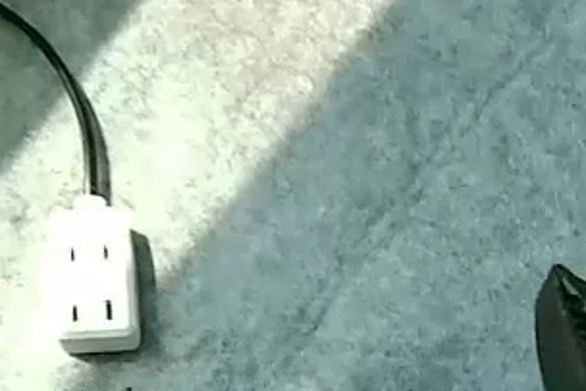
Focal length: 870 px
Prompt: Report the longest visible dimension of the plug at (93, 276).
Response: 2.4 in

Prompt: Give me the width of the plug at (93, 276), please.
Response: 1.2 in

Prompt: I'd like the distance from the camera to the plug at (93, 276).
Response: 12.0 in

